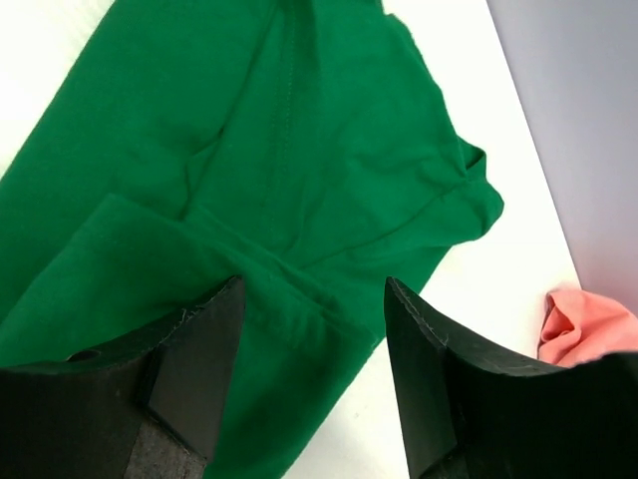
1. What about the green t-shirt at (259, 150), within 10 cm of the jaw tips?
yes
